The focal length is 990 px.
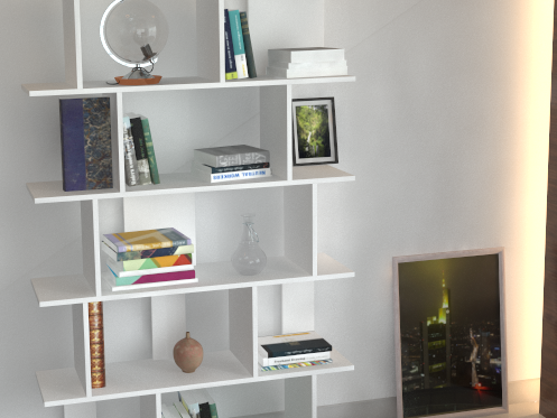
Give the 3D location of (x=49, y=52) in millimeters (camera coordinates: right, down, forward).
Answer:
(-815, -560, 3455)

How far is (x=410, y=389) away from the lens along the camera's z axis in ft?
13.7

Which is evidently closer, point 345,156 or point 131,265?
point 131,265

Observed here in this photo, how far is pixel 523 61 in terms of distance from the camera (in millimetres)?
4106

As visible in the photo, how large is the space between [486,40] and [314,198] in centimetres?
105

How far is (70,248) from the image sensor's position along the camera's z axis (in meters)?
3.62

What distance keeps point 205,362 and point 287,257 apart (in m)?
0.51

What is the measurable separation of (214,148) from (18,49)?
80 cm

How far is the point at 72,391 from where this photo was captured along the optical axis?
137 inches

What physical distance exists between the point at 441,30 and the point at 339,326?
125 centimetres

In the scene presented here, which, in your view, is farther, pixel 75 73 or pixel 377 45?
pixel 377 45

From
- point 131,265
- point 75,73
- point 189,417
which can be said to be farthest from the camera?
point 189,417

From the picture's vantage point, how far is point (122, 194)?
10.9ft

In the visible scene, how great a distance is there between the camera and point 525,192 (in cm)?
423

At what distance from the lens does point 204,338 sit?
3.87 metres

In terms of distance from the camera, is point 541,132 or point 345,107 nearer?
point 345,107

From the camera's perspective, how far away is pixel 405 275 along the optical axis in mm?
4101

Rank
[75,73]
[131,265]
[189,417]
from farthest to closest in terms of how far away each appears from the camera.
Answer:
[189,417] > [131,265] > [75,73]

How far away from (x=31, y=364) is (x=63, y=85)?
107 centimetres

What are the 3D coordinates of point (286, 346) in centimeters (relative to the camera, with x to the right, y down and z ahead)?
(3, 51, 374)

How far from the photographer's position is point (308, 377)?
3.74 meters

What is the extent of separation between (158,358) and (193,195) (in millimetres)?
640

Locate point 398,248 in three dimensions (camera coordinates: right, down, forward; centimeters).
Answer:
(48, 16, 408)
